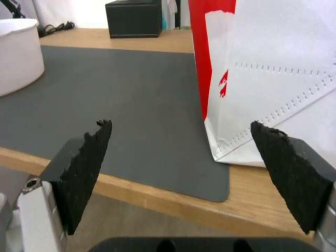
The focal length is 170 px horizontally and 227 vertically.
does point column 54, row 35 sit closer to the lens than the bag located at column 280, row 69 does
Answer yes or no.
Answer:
no
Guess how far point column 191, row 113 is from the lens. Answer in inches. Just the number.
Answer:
12.2
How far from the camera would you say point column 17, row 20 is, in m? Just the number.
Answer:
0.473
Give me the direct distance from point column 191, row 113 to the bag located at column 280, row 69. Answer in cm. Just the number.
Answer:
16.2
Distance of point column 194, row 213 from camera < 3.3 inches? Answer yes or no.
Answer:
no
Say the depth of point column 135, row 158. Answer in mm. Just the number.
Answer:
244
